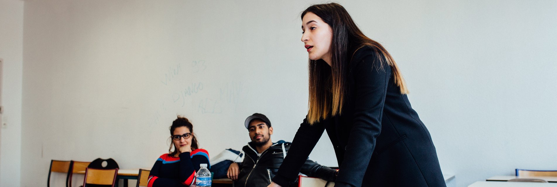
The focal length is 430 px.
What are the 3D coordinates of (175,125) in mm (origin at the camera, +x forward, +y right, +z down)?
(3422, -822, 251)

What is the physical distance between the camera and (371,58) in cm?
96

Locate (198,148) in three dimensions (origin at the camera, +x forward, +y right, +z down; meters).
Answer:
(4.57, -0.85, 0.58)

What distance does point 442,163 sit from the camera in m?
3.42

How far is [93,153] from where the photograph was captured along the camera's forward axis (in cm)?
548

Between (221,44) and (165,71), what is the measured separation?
2.66 feet

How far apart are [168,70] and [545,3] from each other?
12.1ft

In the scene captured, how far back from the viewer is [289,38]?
414 centimetres

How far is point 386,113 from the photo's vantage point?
3.20 feet

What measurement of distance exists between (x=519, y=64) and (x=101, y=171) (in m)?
3.69

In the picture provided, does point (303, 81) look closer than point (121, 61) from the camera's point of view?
Yes

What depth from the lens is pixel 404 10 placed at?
11.9ft

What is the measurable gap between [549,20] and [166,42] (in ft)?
12.3

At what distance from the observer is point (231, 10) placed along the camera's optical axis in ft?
14.9

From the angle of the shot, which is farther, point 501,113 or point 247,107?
point 247,107

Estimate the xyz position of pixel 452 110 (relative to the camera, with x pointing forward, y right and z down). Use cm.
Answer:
(340, 138, 13)

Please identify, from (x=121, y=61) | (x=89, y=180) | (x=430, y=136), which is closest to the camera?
(x=430, y=136)

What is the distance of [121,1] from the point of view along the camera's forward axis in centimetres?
538

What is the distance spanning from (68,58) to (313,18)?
5579 millimetres

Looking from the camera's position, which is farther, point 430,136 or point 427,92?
point 427,92

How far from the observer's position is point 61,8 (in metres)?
5.88

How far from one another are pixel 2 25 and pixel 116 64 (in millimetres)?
1960

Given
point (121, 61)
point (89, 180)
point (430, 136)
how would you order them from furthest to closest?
point (121, 61), point (89, 180), point (430, 136)
